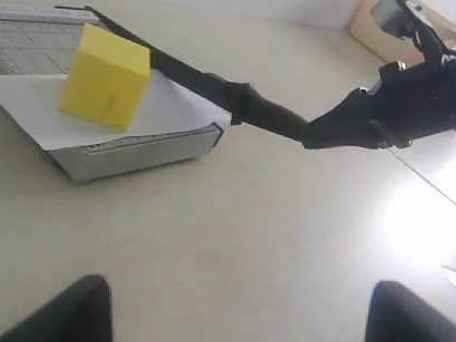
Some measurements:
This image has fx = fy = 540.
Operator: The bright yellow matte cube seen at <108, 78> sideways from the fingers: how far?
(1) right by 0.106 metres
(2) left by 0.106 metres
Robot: 2
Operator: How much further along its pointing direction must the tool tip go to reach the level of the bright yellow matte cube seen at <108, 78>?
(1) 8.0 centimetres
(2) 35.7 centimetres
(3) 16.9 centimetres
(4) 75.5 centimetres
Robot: 2
